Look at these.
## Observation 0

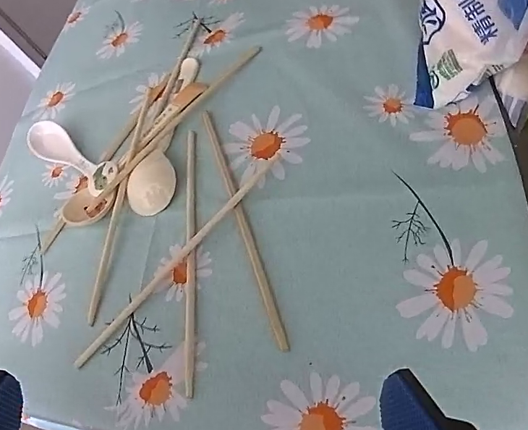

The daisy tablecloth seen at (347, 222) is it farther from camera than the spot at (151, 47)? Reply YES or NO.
NO
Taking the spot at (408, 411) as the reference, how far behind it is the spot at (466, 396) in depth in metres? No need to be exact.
around 0.09 m
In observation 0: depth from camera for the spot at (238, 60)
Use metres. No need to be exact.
around 0.36 m
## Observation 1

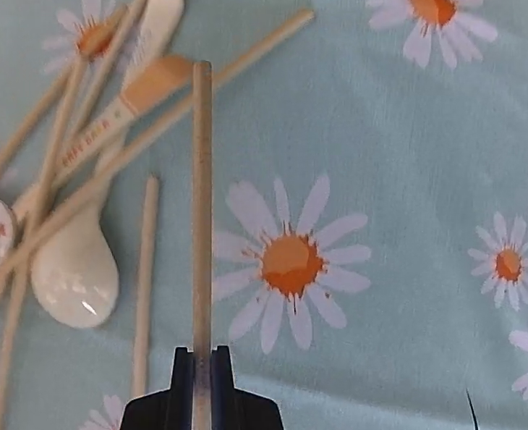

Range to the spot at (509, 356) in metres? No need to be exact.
around 0.16 m
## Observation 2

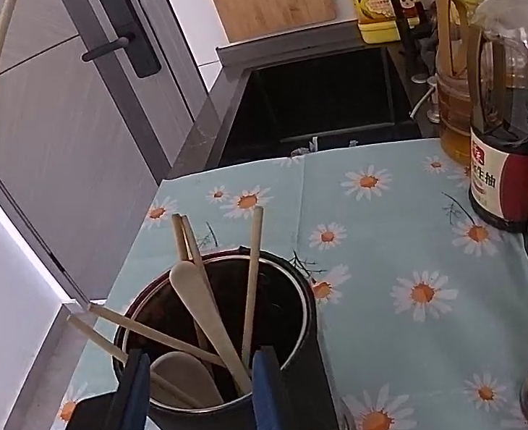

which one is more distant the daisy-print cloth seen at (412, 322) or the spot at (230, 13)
the spot at (230, 13)
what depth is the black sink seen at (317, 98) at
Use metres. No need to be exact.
around 0.97 m
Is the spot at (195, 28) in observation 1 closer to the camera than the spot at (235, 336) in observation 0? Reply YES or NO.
YES
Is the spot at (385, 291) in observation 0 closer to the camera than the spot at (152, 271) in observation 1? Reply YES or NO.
NO
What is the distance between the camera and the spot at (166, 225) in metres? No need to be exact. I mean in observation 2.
around 0.58 m
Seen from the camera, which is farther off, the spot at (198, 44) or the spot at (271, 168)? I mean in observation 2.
the spot at (198, 44)
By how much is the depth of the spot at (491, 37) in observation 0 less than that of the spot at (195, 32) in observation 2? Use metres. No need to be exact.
0.77 m
